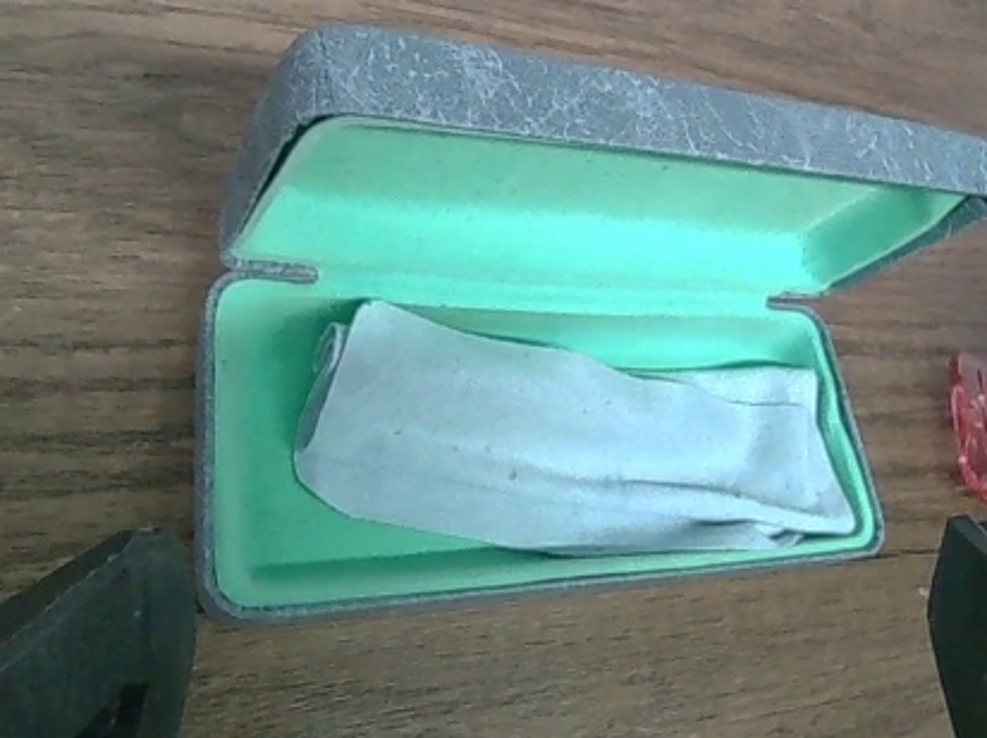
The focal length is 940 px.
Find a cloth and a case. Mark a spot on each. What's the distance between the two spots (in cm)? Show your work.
Cloth: at (438, 428), depth: about 19.7 cm
Case: at (639, 220), depth: about 22.6 cm
Offset in the image plane: about 6.3 cm
Depth offset = 22.6 - 19.7 = 2.9 cm
Distance = sqrt(offset in the image plane^2 + depth offset^2) = sqrt(6.3^2 + 2.9^2) = 6.9 cm
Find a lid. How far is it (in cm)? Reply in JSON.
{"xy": [412, 161], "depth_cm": 18.2}
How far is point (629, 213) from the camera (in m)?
0.222
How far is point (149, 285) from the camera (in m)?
0.193
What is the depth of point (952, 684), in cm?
9.1
